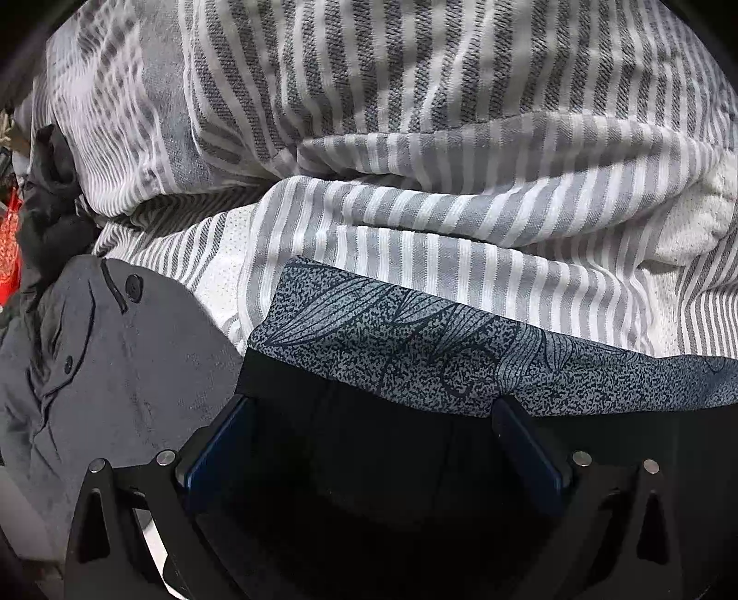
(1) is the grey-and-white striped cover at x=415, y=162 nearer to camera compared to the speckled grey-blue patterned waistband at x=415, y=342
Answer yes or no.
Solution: no
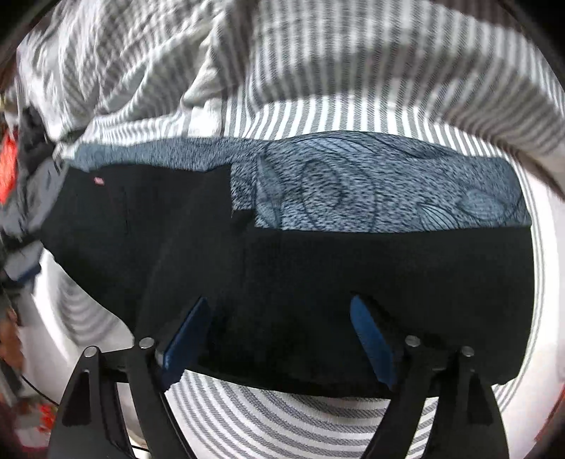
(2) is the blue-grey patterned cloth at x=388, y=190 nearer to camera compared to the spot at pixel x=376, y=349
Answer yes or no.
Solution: no
